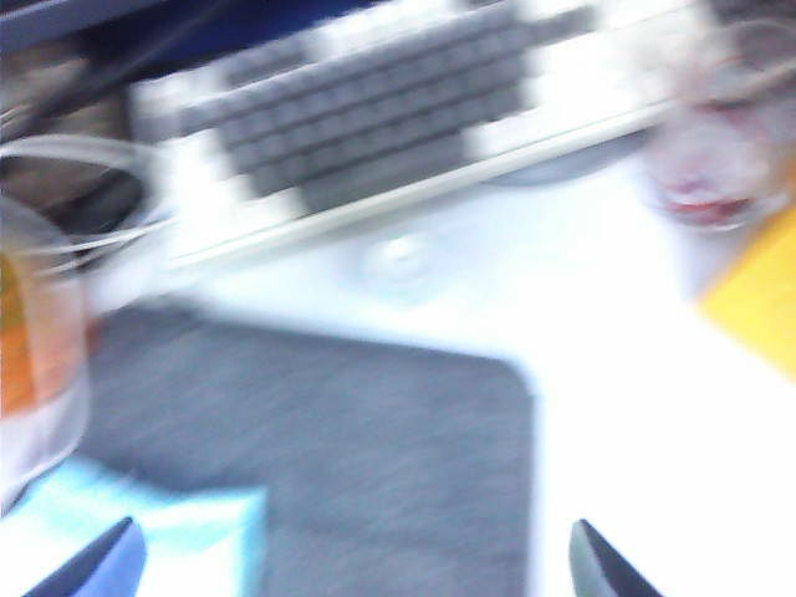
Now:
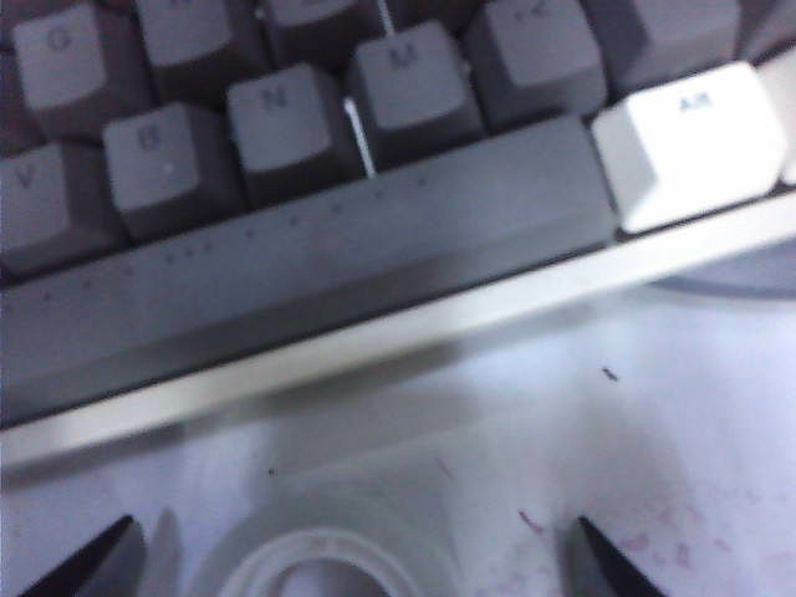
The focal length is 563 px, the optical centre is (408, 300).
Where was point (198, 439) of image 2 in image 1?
[365, 238]
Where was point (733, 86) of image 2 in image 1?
[492, 135]
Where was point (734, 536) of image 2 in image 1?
[512, 251]
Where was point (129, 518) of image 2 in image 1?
on the gripper
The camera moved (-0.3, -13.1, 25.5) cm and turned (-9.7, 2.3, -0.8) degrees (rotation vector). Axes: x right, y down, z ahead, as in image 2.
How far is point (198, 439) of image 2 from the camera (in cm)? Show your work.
In image 1: (365, 238)
Lens distortion: small
With the camera's turn undone = (365, 238) rotated by (9.7, -2.3, 0.8) degrees = (342, 137)
Parallax in y = 137 - 439 = -302 px
Pixels from centre = 137 - 300 = -163 px
Depth = (focal length * move down - pixels from centre * move ahead) / parallax = (563 * (-13.1) - (-163) * 25.5) / (-302) = (-7375.3 - (-4156.5)) / (-302) = -3218.8 / (-302) = 10.7 cm
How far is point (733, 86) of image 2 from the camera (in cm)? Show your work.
In image 1: (492, 135)
Lens distortion: small
With the camera's turn undone = (492, 135) rotated by (9.7, -2.3, 0.8) degrees = (477, 27)
Parallax in x = 477 - 733 = -256 px
Pixels from centre = 477 - 408 = 69 px
Depth = (focal length * move right - pixels from centre * move ahead) / parallax = (563 * (-0.3) - 69 * 25.5) / (-256) = (-168.9 - 1759.5) / (-256) = -1928.4 / (-256) = 7.5 cm
